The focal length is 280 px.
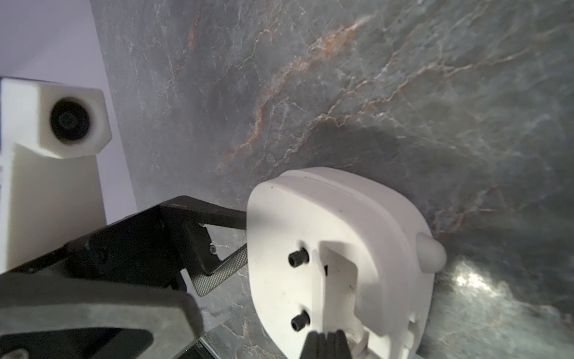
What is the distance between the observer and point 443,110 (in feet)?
0.319

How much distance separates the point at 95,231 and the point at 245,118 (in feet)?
0.360

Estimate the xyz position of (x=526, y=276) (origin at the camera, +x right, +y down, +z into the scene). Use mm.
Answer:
(82, 31, 83)

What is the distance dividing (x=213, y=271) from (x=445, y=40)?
0.555 feet

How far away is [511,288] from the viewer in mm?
87

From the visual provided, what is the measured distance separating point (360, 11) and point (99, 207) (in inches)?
6.06

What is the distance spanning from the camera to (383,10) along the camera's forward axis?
0.362ft

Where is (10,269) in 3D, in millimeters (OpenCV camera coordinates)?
(-111, 35, 127)

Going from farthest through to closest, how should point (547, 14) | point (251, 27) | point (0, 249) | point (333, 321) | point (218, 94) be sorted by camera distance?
1. point (218, 94)
2. point (251, 27)
3. point (0, 249)
4. point (333, 321)
5. point (547, 14)

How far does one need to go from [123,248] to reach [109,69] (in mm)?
491

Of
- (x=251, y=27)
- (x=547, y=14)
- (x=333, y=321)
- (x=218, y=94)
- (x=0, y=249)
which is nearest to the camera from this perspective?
(x=547, y=14)

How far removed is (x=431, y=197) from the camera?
105mm

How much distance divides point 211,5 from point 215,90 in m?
0.056

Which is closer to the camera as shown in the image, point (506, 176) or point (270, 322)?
point (506, 176)

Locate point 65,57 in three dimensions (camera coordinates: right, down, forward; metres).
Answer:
(-0.400, -0.207, 0.573)

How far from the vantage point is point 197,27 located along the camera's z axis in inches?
9.57

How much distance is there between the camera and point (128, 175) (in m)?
0.609

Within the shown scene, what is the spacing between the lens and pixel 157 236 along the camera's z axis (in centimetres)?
16.8

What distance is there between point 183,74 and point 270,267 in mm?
218

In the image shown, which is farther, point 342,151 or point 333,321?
point 342,151

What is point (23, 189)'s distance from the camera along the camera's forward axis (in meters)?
0.126

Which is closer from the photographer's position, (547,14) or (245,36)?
(547,14)

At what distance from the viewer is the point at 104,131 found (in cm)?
14.5
